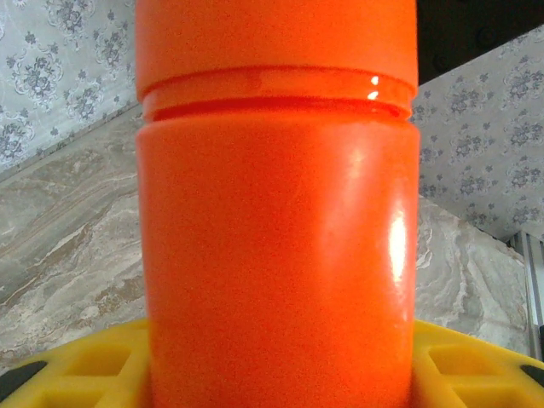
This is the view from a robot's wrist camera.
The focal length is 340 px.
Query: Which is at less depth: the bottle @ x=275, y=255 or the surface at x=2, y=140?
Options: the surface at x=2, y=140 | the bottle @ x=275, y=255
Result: the bottle @ x=275, y=255
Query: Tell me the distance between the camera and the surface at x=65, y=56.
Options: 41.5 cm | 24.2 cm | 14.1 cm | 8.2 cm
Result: 41.5 cm
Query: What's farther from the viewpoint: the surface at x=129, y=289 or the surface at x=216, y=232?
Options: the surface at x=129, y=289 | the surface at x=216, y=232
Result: the surface at x=129, y=289
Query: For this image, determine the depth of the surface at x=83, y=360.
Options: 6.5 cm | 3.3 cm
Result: 6.5 cm
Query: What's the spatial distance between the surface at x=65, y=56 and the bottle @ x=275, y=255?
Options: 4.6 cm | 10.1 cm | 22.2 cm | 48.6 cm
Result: 48.6 cm
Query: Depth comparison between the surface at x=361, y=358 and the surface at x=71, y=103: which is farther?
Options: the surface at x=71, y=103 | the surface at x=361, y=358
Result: the surface at x=71, y=103
